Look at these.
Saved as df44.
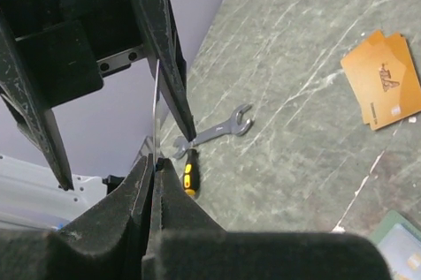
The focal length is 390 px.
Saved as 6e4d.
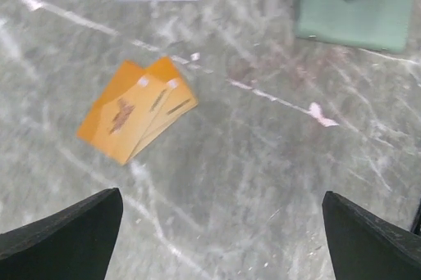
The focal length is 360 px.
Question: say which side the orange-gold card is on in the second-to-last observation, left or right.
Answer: Right

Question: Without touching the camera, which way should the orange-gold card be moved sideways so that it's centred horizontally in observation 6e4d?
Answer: Right

